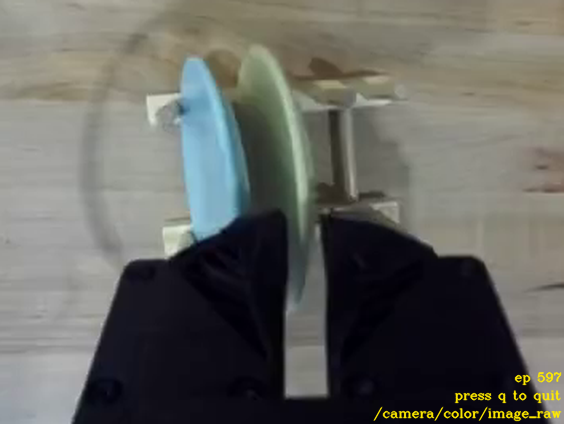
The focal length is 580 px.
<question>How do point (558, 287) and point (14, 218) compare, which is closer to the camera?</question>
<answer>Point (14, 218)</answer>
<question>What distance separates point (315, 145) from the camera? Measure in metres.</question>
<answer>0.319 m</answer>
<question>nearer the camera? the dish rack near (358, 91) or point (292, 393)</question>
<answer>The dish rack near (358, 91)</answer>
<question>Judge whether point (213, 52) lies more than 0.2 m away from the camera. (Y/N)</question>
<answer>Y</answer>
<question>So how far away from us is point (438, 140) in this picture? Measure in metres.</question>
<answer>0.326 m</answer>
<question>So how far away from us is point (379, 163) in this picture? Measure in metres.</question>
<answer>0.325 m</answer>
